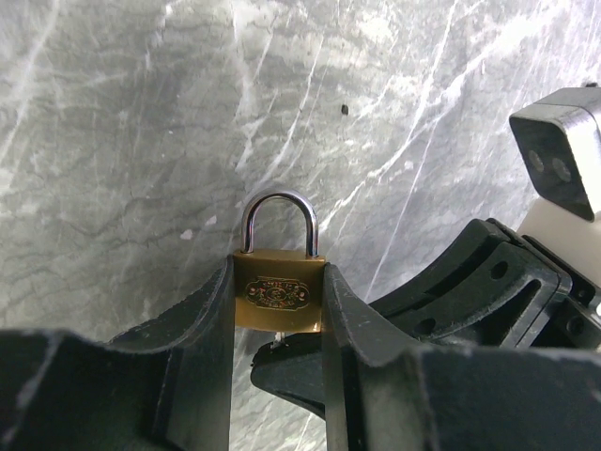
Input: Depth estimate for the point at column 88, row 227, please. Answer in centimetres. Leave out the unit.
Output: 12
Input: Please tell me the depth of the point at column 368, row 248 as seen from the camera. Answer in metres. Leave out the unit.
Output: 0.21
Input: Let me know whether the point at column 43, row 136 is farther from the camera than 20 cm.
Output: no
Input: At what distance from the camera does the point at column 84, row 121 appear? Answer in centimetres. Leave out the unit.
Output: 11
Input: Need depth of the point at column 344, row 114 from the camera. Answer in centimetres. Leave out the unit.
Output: 17
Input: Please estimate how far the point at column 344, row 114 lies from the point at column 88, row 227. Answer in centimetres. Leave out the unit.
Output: 11
